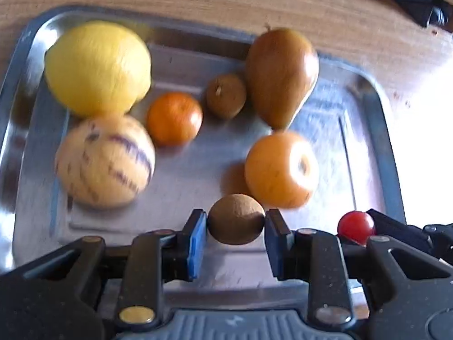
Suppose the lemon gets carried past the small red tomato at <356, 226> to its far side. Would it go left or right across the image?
right
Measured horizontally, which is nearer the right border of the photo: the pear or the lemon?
the pear
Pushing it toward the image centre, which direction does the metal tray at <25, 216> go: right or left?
right
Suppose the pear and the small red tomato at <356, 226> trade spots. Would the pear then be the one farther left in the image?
no
